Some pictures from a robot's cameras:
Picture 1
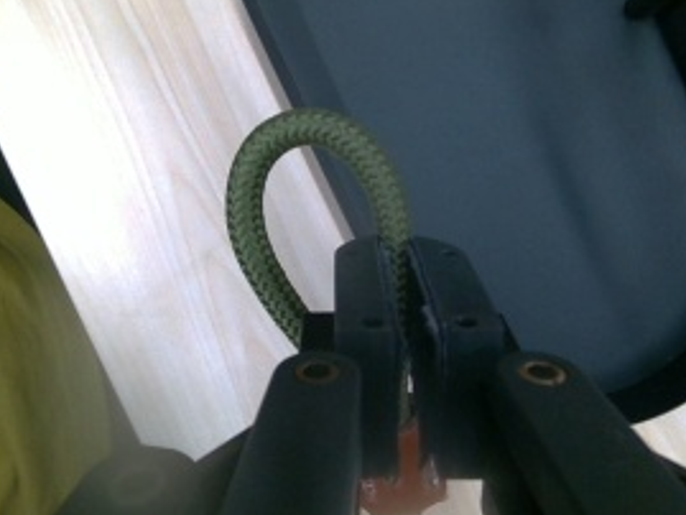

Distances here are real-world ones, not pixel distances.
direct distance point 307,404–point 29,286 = 0.308 m
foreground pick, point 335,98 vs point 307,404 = Point 307,404
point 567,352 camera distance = 0.244 m
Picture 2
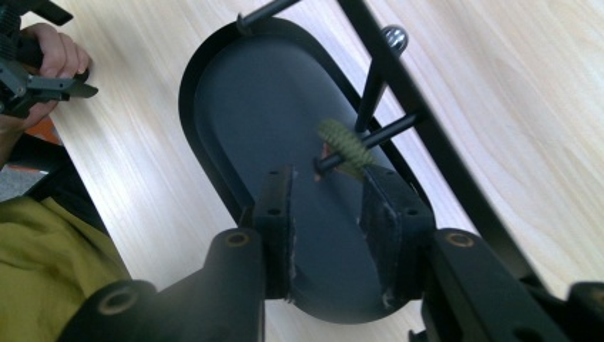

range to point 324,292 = 0.293 m
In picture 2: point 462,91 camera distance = 0.290 m
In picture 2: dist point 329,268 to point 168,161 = 0.195 m
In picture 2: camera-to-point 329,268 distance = 0.295 m
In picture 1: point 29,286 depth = 0.318 m
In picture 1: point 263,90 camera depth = 0.242 m
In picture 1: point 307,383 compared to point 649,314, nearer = Point 307,383
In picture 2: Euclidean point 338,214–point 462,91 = 0.164 m
